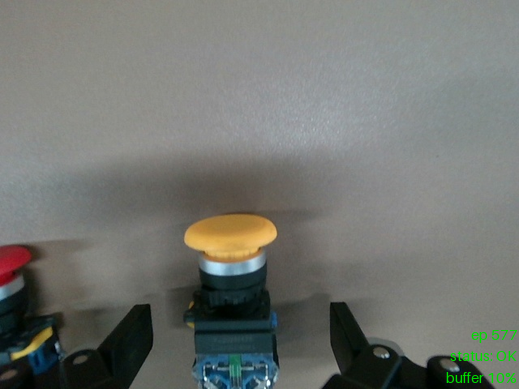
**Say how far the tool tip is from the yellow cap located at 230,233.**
about 5.1 cm

